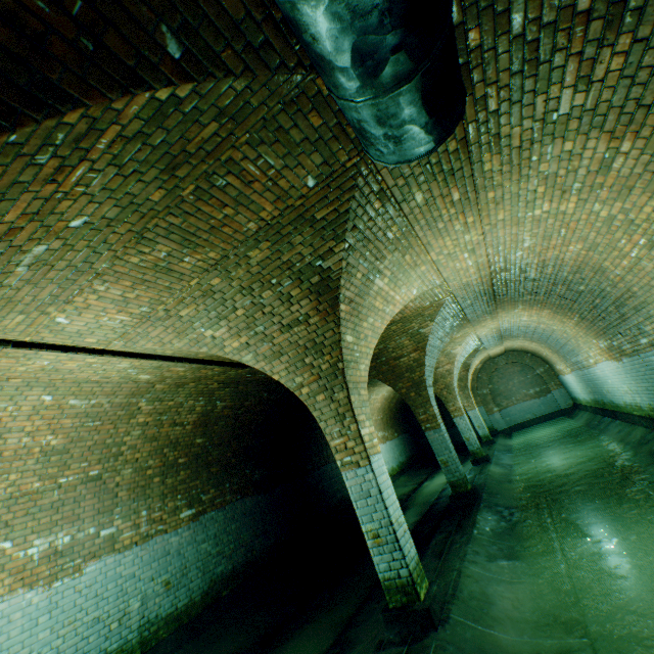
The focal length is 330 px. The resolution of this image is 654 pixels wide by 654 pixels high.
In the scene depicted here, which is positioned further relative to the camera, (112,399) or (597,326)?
(597,326)

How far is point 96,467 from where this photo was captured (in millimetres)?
5836

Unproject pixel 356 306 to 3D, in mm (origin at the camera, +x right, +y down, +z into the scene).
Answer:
(408, -293, 4578)

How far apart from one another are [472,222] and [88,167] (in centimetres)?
434

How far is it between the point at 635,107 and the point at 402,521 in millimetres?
4940

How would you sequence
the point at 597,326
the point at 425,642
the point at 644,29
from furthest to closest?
the point at 597,326, the point at 425,642, the point at 644,29

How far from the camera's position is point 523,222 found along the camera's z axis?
4926 millimetres

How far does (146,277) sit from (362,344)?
3018 mm

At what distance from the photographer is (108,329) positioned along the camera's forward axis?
13.5 ft

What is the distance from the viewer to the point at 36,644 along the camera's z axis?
14.9 ft

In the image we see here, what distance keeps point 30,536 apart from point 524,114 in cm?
834

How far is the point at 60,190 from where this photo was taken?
2.05 meters

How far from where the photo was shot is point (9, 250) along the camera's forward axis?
2.31m

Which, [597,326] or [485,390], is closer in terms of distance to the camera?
[597,326]

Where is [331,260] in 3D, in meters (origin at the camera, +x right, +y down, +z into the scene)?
(0.05, -0.79, 3.85)

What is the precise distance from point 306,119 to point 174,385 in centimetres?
559

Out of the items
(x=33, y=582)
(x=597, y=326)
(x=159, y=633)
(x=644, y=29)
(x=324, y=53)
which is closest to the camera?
(x=324, y=53)

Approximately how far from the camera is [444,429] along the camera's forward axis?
345 inches

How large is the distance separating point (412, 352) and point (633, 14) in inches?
276

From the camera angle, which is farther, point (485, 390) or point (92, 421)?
point (485, 390)

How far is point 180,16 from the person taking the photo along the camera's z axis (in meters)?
1.67

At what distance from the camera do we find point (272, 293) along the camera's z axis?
4141mm

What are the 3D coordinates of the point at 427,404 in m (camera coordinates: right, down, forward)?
(2.71, 2.08, 8.81)
